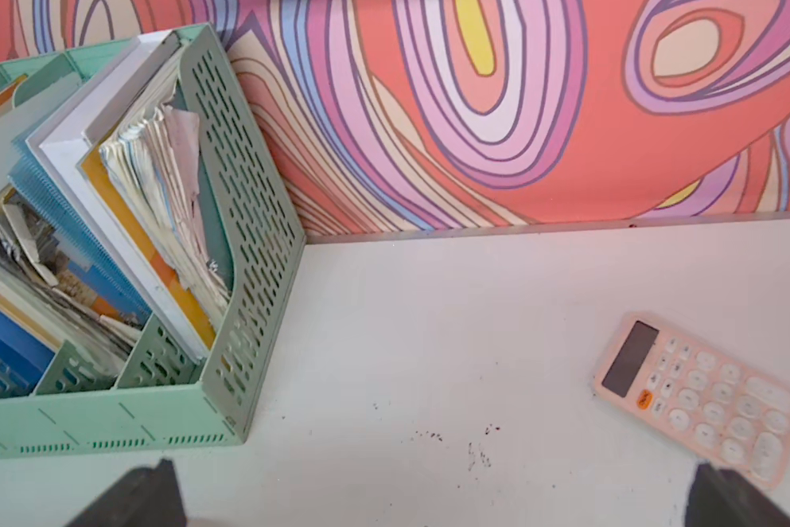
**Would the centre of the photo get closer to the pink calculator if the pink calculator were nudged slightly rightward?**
No

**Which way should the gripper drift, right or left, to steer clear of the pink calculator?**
Left

